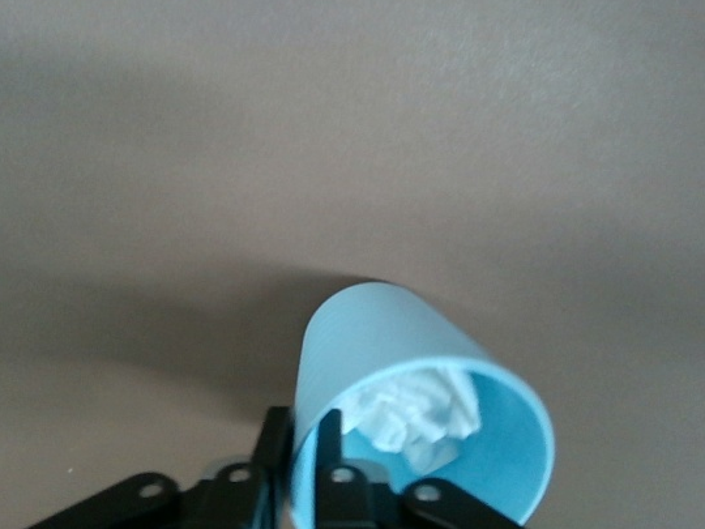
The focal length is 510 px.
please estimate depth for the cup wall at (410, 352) 13.8 cm
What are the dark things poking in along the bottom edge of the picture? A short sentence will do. They are the black fingers of a gripper, with round screw heads visible on them.
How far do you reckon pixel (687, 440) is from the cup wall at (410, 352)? 19.2 cm
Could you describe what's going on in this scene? A black gripper has its fingers at the rim of a light blue cup, with one finger inside and one outside. The cup is tilted so its open end faces the camera, showing a crumpled white tissue-like wad inside. Behind it is a plain greyish-beige surface with soft shadows.
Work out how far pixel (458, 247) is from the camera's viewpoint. 20.2 cm
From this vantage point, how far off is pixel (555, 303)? 21.5 cm
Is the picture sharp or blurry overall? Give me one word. Blurry
